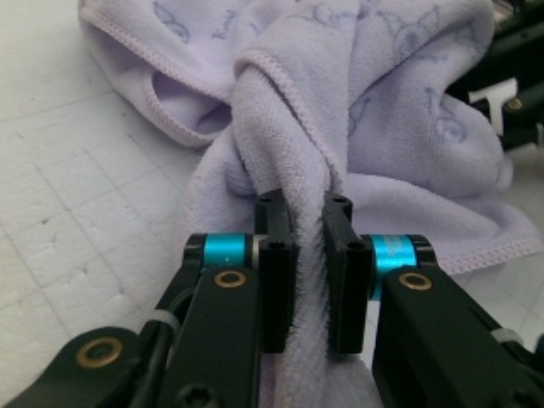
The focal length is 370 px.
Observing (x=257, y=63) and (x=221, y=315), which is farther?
(x=257, y=63)

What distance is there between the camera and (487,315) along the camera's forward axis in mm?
67

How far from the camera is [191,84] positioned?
15.9 centimetres

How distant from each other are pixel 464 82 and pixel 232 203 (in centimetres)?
13.6

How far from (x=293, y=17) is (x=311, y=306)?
0.369ft

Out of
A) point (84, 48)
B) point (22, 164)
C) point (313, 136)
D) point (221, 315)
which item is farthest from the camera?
point (84, 48)

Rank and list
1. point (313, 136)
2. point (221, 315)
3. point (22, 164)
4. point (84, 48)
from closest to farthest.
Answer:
point (221, 315) < point (313, 136) < point (22, 164) < point (84, 48)

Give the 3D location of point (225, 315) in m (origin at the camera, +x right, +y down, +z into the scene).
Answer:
(-0.008, 0.018, 0.060)

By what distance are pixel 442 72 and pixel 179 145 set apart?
0.118 meters

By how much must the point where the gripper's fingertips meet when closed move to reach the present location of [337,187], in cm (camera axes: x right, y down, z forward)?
(1.4, -1.3, 0.7)

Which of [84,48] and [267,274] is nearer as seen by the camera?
[267,274]

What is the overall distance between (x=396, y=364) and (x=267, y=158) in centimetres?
6.9

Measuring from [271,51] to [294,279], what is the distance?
0.079 metres

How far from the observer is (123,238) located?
131mm

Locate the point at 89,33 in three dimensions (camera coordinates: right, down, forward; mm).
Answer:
(-87, -82, 173)

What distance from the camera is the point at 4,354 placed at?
0.329 feet

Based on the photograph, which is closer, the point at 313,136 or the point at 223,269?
the point at 223,269

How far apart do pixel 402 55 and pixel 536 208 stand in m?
0.116

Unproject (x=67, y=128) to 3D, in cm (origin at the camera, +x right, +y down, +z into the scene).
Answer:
(-9.0, -3.3, 15.8)

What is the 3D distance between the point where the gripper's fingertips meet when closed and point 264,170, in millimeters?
21

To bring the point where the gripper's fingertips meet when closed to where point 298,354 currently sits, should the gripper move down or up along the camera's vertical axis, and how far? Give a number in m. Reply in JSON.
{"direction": "down", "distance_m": 0.026}

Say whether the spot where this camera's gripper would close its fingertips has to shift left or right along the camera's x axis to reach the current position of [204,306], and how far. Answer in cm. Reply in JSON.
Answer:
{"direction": "left", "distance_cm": 1.8}

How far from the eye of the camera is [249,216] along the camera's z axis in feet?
0.433

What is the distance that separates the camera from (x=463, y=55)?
164mm

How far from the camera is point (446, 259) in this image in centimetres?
13.9

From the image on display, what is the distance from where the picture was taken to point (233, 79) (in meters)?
0.175

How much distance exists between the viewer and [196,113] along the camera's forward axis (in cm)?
16.4
